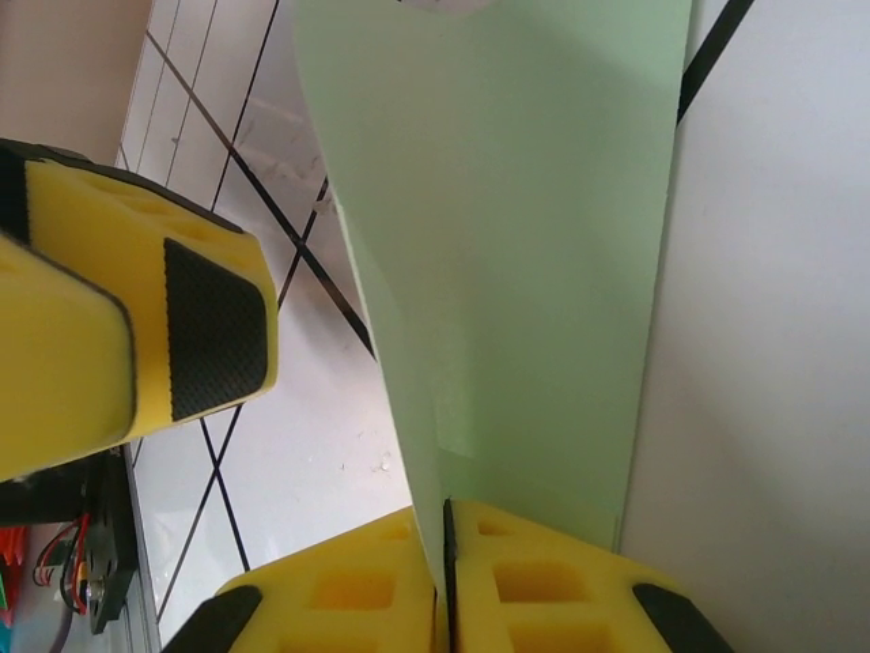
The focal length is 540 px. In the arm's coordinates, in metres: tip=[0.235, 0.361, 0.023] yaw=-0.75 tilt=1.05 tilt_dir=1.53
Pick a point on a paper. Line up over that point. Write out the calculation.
Paper: at (496, 139)
Going straight down, the gripper lands at: (487, 526)
Offset right in the image ≈ 0.012 m
Offset up in the image ≈ 0.074 m
Image right, in the arm's axes = (cos(yaw), sin(yaw)) = (cos(-0.75), sin(-0.75)) = (0.732, -0.682)
Image up, in the arm's axes = (-sin(yaw), cos(yaw)) = (0.682, 0.732)
Move = offset right × image right + offset up × image up = 0.012 × (0.732, -0.682) + 0.074 × (0.682, 0.732) = (0.059, 0.046) m
Goal = tip + move = (0.235, 0.361) + (0.059, 0.046) = (0.294, 0.407) m
Length of the move = √(0.059² + 0.046²) = 0.075 m
Already lined up (within 0.02 m)? 0.075 ≥ 0.02, so no
